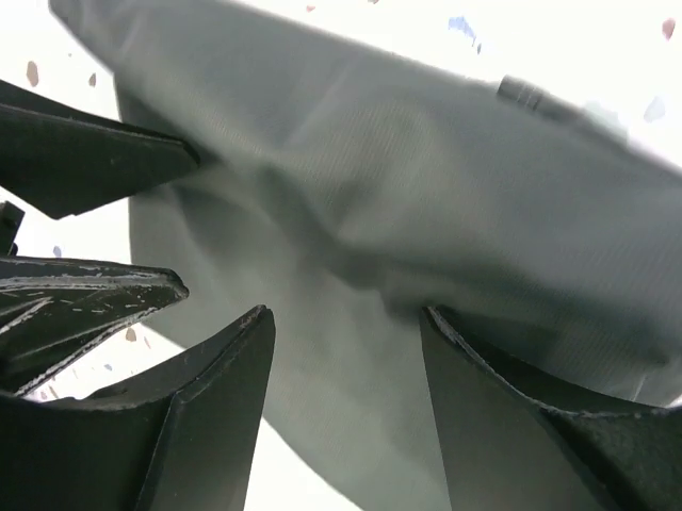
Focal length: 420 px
Input: What is the distance between the camera and the spot at pixel 139,97? Use centimetres. Use a full sentence.
Output: From where the picture was taken, the spot at pixel 139,97 is about 15.3 cm away.
Input: How far is the spot at pixel 330,346 beyond the spot at pixel 542,218 as seen from the camera? Use centimetres. Use a full sentence.
Output: With the spot at pixel 542,218 set to zero depth, the spot at pixel 330,346 sits at 7.0 cm.
Input: Give the range difference of the spot at pixel 520,131 relative to the spot at pixel 521,378. Use centimetres. Use a full sentence.
Output: The depth offset of the spot at pixel 520,131 relative to the spot at pixel 521,378 is 2.4 cm.
Input: Can you estimate how far the spot at pixel 330,346 is from the spot at pixel 426,318? Use centimetres. Use a full sentence.
Output: The estimated distance from the spot at pixel 330,346 to the spot at pixel 426,318 is 5.1 cm.
Input: How far away does the spot at pixel 575,29 sit from the point where this was shot? Use centimetres. Use a full sentence.
Output: In camera coordinates, the spot at pixel 575,29 has a depth of 12.0 cm.
Input: Find the distance between the spot at pixel 426,318 and the camera. Use centimetres. Use a full sentence.
Output: Seen from the camera, the spot at pixel 426,318 lies at a depth of 13.5 cm.
Input: In three-dimensional space, how far apart are the spot at pixel 542,218 and the spot at pixel 139,97? Use centimetres. Use a full sentence.
Output: Measured in 3D, the distance from the spot at pixel 542,218 to the spot at pixel 139,97 is 14.4 cm.
